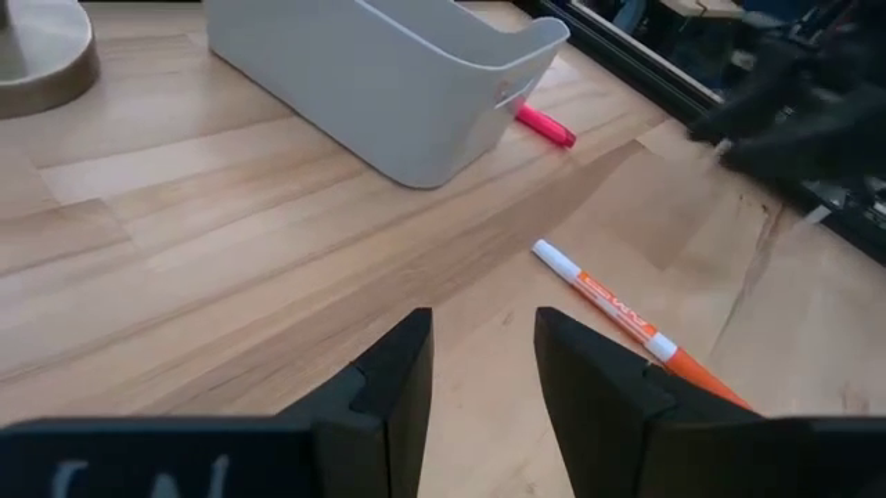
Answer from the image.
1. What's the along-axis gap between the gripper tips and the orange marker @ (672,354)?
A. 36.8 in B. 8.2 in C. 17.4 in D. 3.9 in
D
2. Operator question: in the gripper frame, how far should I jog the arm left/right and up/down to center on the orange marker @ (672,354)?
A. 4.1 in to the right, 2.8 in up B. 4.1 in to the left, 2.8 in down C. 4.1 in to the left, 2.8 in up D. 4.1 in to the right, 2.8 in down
D
